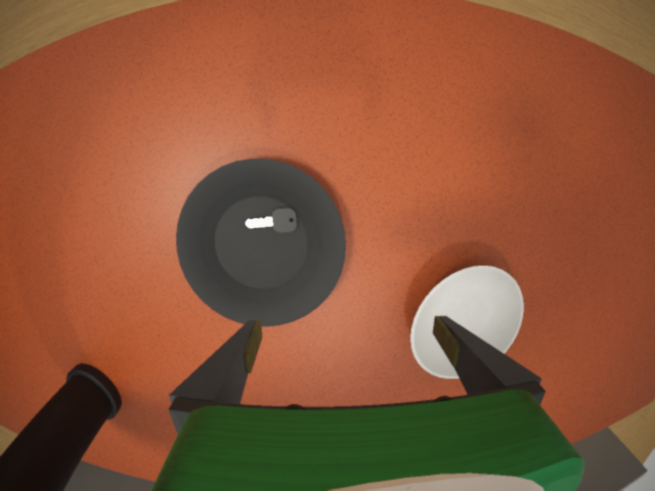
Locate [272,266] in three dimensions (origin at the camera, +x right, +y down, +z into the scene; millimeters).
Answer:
(-52, 20, 303)

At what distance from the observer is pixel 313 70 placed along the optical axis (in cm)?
26.3

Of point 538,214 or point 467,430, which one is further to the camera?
point 538,214

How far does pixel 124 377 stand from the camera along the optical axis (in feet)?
1.11

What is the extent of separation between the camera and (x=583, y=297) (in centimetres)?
33.5

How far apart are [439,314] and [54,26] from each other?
6.536ft

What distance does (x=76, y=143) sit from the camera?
10.45 inches

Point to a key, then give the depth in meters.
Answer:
[276, 220], 0.289 meters

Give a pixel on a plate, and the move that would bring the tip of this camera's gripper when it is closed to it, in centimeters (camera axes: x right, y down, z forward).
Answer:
(262, 255), offset (-7.0, -2.5, 17.0)

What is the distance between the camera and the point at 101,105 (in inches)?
10.15

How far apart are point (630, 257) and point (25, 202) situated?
2.733ft

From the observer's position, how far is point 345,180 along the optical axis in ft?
0.95

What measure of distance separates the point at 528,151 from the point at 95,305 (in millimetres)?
521

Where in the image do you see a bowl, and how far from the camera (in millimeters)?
(474, 308), 323 millimeters

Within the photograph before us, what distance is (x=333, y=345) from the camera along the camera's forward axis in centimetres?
33.1

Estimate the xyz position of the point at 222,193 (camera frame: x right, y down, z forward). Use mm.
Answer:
(-95, -47, 278)

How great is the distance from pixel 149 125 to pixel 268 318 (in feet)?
0.74

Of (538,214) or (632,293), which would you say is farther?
(632,293)

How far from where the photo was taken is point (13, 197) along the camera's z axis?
27.3 cm

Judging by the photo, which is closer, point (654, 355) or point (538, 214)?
point (538, 214)
